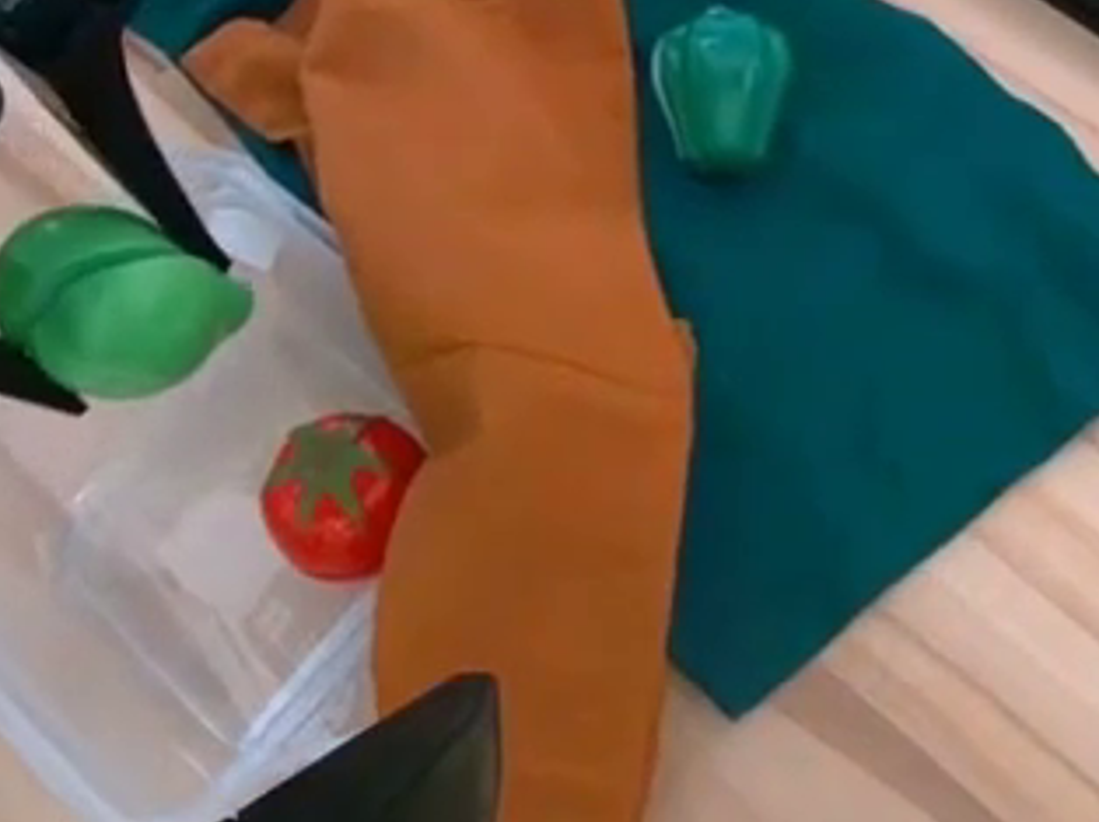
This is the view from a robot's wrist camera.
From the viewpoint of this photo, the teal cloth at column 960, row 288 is 395 millimetres away.
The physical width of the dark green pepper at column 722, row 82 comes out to 50 millimetres.
